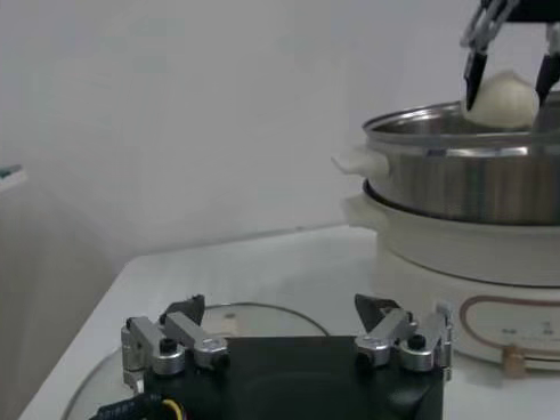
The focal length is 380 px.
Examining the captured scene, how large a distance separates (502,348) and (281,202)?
45.6 cm

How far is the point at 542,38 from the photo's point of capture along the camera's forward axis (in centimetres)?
66.6

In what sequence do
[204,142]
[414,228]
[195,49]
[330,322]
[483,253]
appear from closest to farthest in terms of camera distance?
[483,253] < [414,228] < [330,322] < [195,49] < [204,142]

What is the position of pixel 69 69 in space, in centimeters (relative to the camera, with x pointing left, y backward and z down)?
(36.2, -62.2, -24.1)

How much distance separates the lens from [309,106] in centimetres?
67.3

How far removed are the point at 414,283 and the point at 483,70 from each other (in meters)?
0.23

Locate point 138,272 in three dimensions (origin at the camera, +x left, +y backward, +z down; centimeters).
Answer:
(24.9, -64.5, 10.9)

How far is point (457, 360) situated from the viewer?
0.37 m

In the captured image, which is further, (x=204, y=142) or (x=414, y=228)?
(x=204, y=142)

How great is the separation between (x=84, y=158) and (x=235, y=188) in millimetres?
282

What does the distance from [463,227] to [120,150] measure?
0.58 meters

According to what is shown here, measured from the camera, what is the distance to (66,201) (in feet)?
2.26

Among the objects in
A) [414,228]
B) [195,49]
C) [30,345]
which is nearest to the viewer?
[414,228]

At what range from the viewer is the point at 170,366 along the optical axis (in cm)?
15.4

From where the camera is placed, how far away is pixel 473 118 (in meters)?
0.43

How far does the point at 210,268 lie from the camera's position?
2.060ft

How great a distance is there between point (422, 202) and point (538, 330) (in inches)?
5.49

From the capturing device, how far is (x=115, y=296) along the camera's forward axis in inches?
22.64

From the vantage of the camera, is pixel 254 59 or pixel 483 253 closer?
pixel 483 253

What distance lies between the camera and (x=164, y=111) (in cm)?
65.5

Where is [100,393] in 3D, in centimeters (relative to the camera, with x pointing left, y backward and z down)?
(18.6, -37.5, 19.0)

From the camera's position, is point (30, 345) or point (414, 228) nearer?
point (414, 228)

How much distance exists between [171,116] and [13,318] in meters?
0.55
